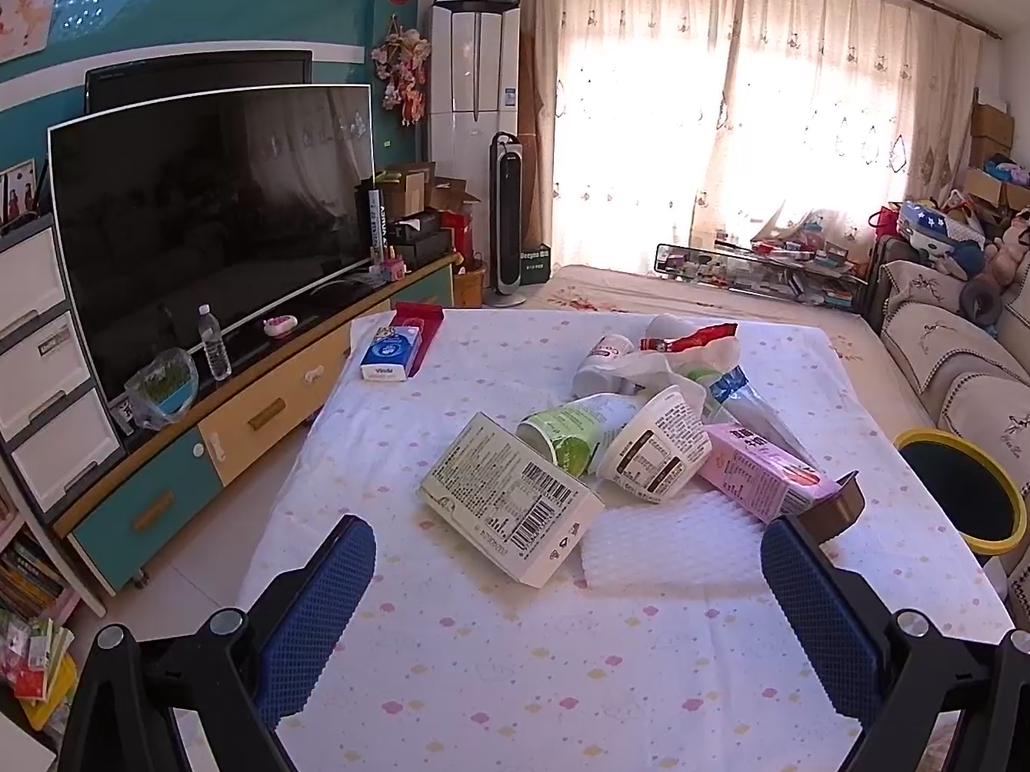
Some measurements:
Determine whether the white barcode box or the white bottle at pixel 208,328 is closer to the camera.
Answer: the white barcode box
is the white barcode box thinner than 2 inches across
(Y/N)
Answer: N
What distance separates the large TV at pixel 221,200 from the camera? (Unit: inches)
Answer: 47.0 inches
